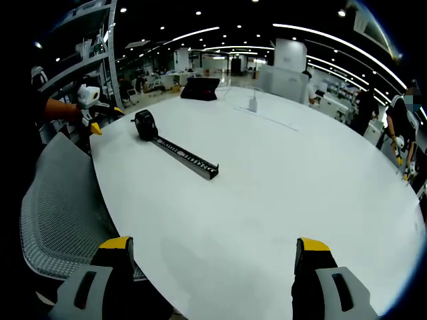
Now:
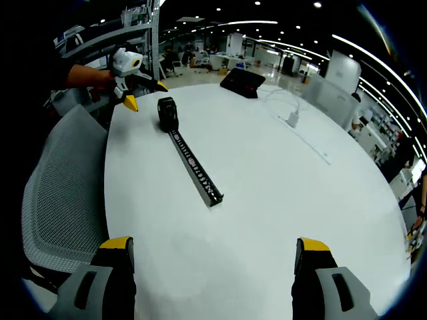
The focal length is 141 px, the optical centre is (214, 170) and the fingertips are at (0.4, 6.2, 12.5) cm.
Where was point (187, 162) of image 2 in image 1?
[176, 155]
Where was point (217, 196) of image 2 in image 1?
[213, 169]
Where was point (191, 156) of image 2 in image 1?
[179, 149]
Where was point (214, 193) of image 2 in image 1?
[209, 167]
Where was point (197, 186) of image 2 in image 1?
[192, 168]
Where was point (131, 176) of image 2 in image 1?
[128, 178]
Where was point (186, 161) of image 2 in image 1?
[175, 154]
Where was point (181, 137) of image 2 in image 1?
[163, 139]
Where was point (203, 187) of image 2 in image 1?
[199, 166]
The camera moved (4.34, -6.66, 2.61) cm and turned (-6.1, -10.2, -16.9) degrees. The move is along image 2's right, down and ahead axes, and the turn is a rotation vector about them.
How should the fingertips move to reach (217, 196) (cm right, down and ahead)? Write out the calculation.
Match in image 1: (213, 169)
Lens distortion: small
With the camera's turn undone = (213, 169) rotated by (6.1, 10.2, 16.9) degrees = (241, 157)
Disparity in y = 157 - 196 = -39 px
Pixels from centre = 157 - 170 = -13 px
Depth = (focal length * move down - pixels from centre * move ahead) / disparity = (141 * (-6.66) - (-13) * 2.61) / (-39) = (-939.06 - (-33.93)) / (-39) = -905.13 / (-39) = 23.2 cm
Right of the camera ≈ 0.4 cm
Down from the camera ≈ 4.5 cm
Offset = (right, down, depth) - fingertips = (0.4, 4.5, 23.2) - (0.4, 6.2, 12.5) = (0.0, -1.7, 10.7) cm
Between the fingers? no
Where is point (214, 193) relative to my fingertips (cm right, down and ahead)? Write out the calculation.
Match in image 1: (209, 167)
Lens distortion: small
With the camera's turn undone = (209, 167) rotated by (6.1, 10.2, 16.9) degrees = (237, 154)
Disparity in y = 154 - 193 = -39 px
Pixels from centre = 154 - 170 = -16 px
Depth = (focal length * move down - pixels from centre * move ahead) / disparity = (141 * (-6.66) - (-16) * 2.61) / (-39) = (-939.06 - (-41.76)) / (-39) = -897.3 / (-39) = 23.0 cm
Right of the camera = (x - centre x) * depth / focal length = (214 - 214) * 23.0 / 141 = 0.0 cm
Down from the camera = (y - centre y) * depth / focal length = (193 - 170) * 23.0 / 141 = 3.8 cm
Offset = (right, down, depth) - fingertips = (0.0, 3.8, 23.0) - (0.4, 6.2, 12.5) = (-0.4, -2.4, 10.5) cm
Between the fingers? no
